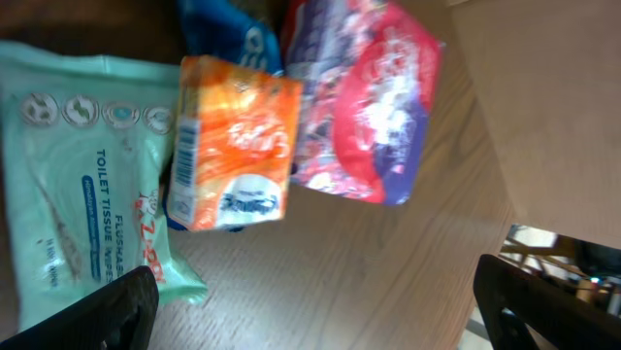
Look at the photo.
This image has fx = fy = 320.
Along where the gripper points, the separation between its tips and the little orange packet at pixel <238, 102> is 6.4 cm.
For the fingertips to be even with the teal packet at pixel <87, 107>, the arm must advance 5.8 cm.
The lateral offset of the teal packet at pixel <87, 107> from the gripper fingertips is 9.2 cm left.
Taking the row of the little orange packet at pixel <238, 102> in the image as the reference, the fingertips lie below it.
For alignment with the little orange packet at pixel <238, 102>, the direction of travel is left.
